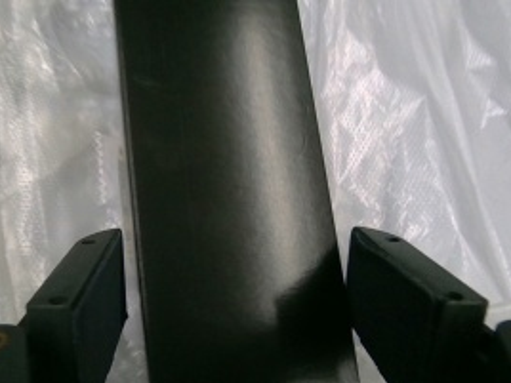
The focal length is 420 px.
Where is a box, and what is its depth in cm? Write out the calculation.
Location: (231, 237)
Endpoints: (137, 239), (332, 219)
Size in the image = √((332 - 137)² + (239 - 219)²) = 196 px
Actual size ≈ 4.0 cm
Depth = focal length × actual size / size in the image = 420 × 4.0 / 196 = 8.6 cm
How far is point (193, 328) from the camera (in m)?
0.077
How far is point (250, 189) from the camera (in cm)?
8.4
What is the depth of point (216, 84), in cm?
9.1
